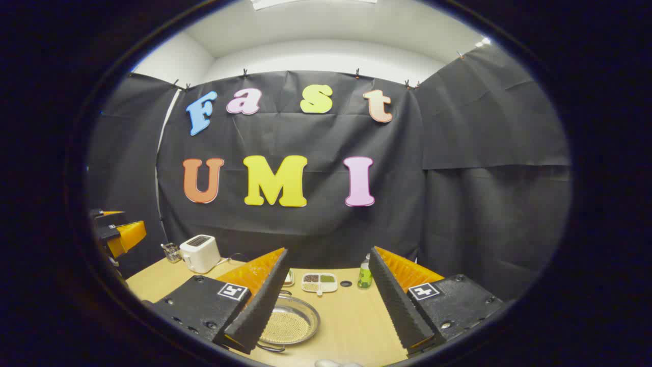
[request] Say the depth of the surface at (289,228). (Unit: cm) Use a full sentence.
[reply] From the lens, the surface at (289,228) is about 85.6 cm away.
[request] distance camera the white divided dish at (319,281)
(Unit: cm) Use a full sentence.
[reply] The white divided dish at (319,281) sits 61.8 cm from the camera.
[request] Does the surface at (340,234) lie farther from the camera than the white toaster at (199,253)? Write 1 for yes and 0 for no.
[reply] 1
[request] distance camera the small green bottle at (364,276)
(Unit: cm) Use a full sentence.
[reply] Relative to the camera, the small green bottle at (364,276) sits at a depth of 54.7 cm.
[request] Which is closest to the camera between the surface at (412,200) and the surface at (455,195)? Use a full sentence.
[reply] Checking the surface at (412,200) against the surface at (455,195), the one with less depth is the surface at (455,195).
